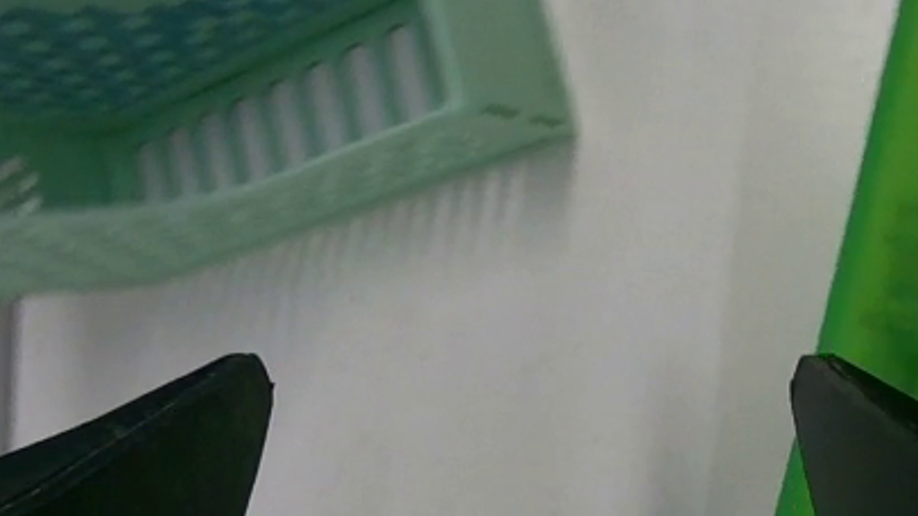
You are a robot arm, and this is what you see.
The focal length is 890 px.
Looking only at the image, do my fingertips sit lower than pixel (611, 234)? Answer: yes
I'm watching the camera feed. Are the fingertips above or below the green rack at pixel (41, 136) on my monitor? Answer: below
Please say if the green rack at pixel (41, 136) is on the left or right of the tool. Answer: left
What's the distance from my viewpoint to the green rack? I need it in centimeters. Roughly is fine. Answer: 42 cm
